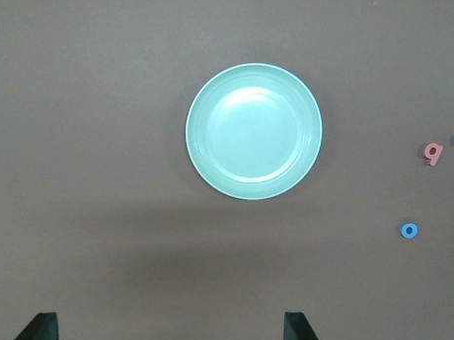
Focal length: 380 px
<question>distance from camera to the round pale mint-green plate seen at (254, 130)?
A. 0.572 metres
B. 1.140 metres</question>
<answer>A</answer>
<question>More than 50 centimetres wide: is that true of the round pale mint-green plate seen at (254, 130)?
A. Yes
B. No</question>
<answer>B</answer>
